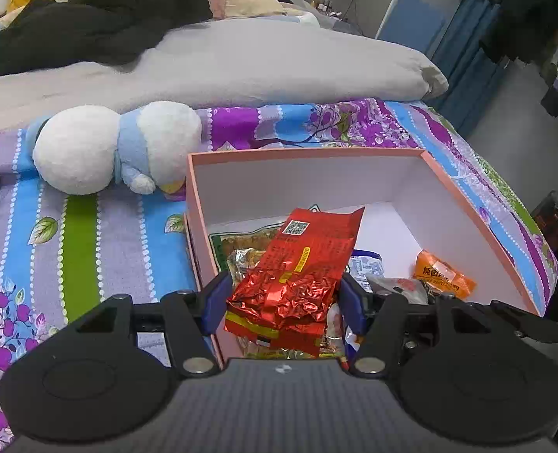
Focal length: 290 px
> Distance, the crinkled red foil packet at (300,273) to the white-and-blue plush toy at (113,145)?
~10.7 in.
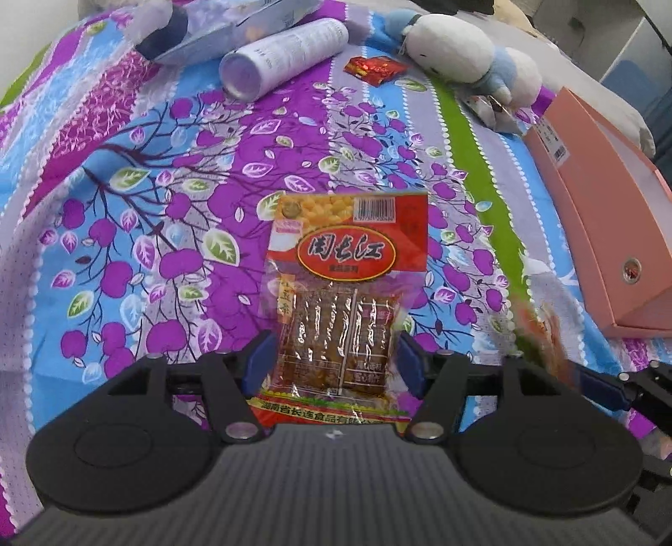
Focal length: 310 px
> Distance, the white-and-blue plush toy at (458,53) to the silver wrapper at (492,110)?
~3.6 in.
